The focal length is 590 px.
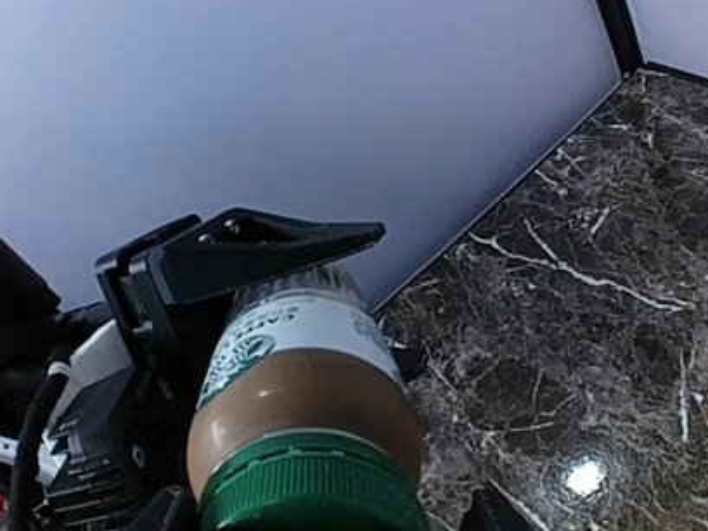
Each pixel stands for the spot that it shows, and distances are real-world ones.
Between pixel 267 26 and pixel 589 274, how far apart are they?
0.41m

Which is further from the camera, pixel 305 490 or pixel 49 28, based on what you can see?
pixel 49 28

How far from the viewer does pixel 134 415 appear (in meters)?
0.16

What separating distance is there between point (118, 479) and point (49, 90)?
0.45 metres

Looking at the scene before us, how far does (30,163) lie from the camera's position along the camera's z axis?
19.50 inches

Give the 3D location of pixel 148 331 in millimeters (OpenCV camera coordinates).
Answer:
(-75, 25, 208)

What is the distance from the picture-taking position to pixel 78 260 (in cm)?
55.9

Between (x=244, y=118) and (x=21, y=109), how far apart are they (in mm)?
221

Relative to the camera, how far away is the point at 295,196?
25.05 inches

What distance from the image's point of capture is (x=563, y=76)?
732mm

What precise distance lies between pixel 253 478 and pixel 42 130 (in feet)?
1.67

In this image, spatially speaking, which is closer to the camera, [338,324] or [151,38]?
[338,324]

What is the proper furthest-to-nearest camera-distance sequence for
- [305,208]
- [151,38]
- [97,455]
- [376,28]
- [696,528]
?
1. [305,208]
2. [376,28]
3. [151,38]
4. [696,528]
5. [97,455]

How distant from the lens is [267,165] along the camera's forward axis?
1.990 ft

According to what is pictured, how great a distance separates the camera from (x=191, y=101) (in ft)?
1.77

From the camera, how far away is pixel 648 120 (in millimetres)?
660

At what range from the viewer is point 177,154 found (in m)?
0.56

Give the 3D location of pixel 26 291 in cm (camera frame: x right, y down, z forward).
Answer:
(-14.4, 1.4, 23.5)

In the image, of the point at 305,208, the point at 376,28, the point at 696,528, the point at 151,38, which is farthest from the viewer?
the point at 305,208

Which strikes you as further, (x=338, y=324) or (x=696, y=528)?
(x=696, y=528)

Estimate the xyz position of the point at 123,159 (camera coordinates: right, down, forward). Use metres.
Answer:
(-0.222, -0.100, 0.536)

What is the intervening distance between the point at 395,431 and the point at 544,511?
411mm

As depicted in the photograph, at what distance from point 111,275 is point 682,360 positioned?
46.9cm
